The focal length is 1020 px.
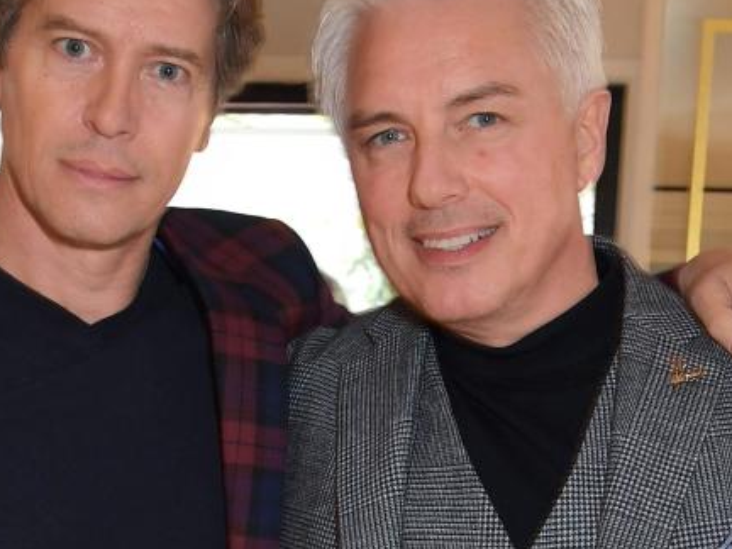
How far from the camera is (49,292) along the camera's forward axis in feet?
4.13

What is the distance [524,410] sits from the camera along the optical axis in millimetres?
1200

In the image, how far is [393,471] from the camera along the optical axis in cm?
116

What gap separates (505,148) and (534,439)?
335mm

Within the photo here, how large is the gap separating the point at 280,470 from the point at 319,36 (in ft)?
1.79

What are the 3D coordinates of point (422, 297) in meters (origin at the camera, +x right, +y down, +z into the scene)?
(0.06, 0.03, 1.17)

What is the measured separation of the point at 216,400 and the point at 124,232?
25 cm

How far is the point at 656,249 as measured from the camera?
3762 mm

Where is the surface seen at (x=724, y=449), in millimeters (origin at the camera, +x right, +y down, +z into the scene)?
(378, 187, 1105)

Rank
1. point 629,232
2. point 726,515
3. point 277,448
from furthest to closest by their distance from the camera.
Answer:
point 629,232
point 277,448
point 726,515

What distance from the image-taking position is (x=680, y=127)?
12.5 ft

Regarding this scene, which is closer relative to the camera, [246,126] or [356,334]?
[356,334]

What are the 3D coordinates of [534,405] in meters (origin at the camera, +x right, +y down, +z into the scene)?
(0.19, 0.15, 1.20)

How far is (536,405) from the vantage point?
120cm

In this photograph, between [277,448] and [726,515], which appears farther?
[277,448]

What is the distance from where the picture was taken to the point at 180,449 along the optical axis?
1267 millimetres

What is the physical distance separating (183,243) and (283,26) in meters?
2.38

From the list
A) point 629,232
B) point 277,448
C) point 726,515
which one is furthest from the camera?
point 629,232

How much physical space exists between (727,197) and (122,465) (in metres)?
3.07

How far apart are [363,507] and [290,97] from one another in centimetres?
274

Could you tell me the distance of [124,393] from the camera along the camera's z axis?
1246mm

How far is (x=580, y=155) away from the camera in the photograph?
4.07ft

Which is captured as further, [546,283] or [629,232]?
[629,232]
